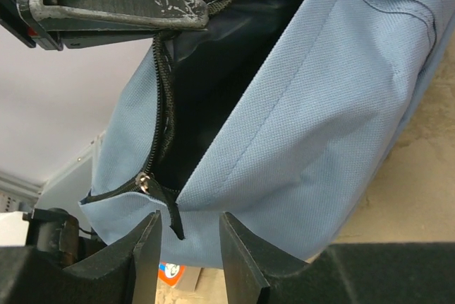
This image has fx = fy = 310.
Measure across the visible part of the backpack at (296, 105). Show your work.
Real size ≈ 13.3 cm
Opposite edges: (172, 32), (384, 157)
Apparent size = √((384 - 172)² + (157 - 32)²) = 246 px
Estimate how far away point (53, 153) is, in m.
0.686
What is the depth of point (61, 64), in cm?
53.3
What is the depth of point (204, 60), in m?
0.187
